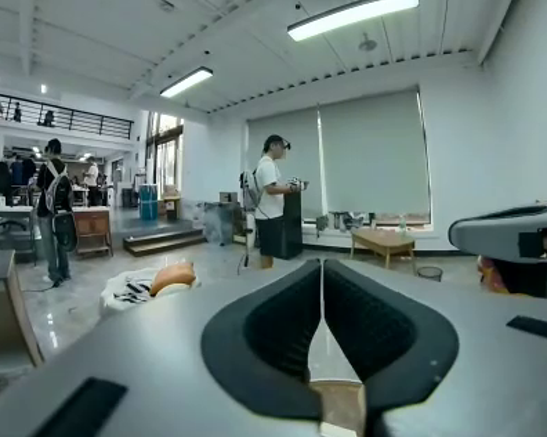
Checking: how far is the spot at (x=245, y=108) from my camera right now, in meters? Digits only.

4.148

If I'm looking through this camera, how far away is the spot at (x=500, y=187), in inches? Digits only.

72.7

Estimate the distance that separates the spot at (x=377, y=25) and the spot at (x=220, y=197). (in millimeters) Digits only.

4438

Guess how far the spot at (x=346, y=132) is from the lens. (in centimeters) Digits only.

324.1

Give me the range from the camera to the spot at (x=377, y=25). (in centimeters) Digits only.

153.4

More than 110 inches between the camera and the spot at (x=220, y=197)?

yes

